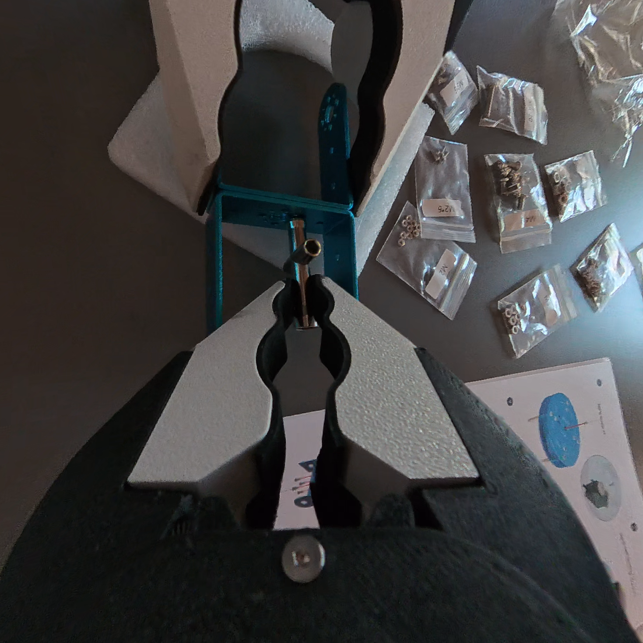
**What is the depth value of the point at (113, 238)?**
140mm

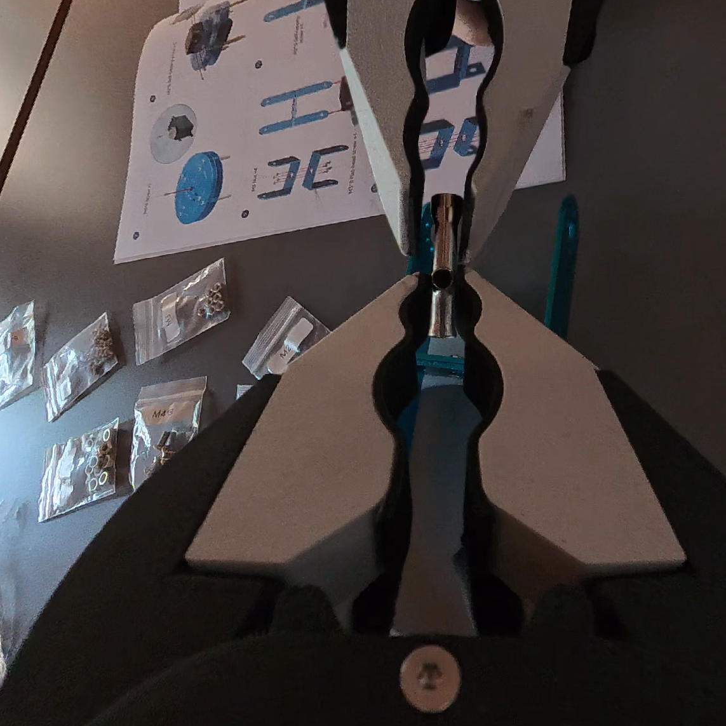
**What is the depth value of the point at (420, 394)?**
213mm

